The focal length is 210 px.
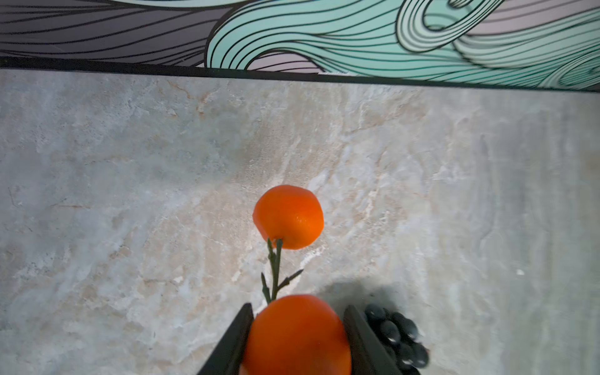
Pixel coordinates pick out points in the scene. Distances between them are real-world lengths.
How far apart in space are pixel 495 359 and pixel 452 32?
36.9 centimetres

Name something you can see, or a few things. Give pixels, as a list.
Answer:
- thin green twig (276, 270)

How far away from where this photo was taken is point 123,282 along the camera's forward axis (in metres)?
0.197

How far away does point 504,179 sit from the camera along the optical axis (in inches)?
11.63

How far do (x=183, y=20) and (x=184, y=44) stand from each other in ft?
0.087

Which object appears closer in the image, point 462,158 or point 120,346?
point 120,346

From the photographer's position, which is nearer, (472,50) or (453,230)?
(453,230)

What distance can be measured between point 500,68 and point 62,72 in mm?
581

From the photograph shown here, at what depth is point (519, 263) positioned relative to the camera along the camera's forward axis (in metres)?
0.272

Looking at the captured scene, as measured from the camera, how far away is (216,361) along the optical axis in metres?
0.062

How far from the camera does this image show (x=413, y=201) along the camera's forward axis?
26.4 cm

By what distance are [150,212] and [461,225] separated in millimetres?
363

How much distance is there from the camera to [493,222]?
27.8 cm

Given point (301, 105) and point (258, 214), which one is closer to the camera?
point (258, 214)

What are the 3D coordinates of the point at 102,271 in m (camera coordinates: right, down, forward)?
(-0.179, 0.068, 0.196)

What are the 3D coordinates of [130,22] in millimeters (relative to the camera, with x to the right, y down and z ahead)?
(-169, -163, 216)

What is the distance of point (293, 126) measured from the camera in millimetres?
258

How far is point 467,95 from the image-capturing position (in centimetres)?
31.7
